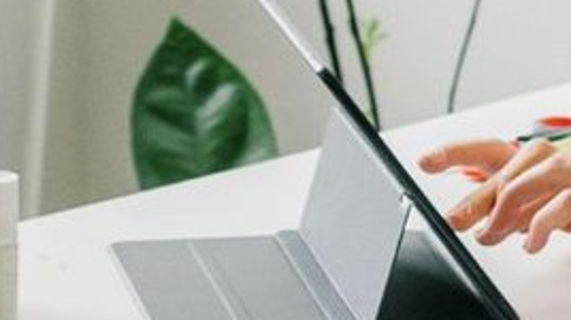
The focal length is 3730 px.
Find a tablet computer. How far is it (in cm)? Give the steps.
Pixel: (322, 259)
Edges: (131, 280), (459, 242)
Size in pixels = sqrt((459 - 131)^2 + (280 - 242)^2) = 330 px
Real size ≈ 19.5 cm
Depth = focal length * real size / size in pixels = 3730 * 19.5 / 330 = 220.4 cm
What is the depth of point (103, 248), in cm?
231.0
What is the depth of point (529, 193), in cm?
221.1
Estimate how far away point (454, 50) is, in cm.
324.8
